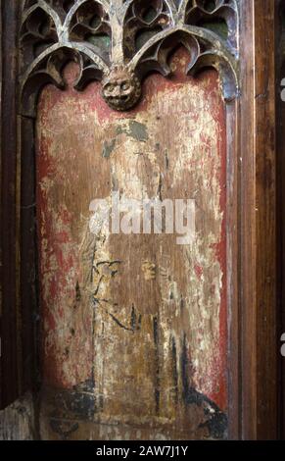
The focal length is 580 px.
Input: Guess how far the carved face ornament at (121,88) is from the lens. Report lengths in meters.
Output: About 1.003 m.
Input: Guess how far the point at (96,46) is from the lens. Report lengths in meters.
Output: About 1.021 m.
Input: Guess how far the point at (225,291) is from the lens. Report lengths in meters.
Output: About 0.994 m.
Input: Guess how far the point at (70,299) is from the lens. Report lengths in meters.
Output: About 1.059 m.
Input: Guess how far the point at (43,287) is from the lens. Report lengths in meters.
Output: About 1.071 m.
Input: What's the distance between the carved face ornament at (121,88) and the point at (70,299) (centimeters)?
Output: About 38.8 cm.
